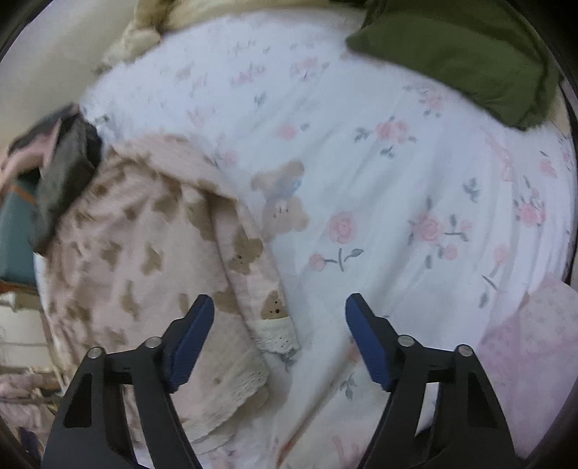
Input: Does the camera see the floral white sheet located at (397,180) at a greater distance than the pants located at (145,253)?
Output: No
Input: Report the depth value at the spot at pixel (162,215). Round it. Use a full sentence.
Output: The range from the camera to the spot at pixel (162,215) is 9 in.
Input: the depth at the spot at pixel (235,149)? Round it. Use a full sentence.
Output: From where the picture was taken, the spot at pixel (235,149) is about 8 in away.
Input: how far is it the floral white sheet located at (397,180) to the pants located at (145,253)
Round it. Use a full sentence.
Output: As the crow flies, the floral white sheet located at (397,180) to the pants located at (145,253) is 10 in.
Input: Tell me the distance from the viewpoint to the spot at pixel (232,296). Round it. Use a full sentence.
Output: Measured from the camera, the spot at pixel (232,296) is 7 in away.
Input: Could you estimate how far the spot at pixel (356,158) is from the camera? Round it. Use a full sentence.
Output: The depth at the spot at pixel (356,158) is 6 in.
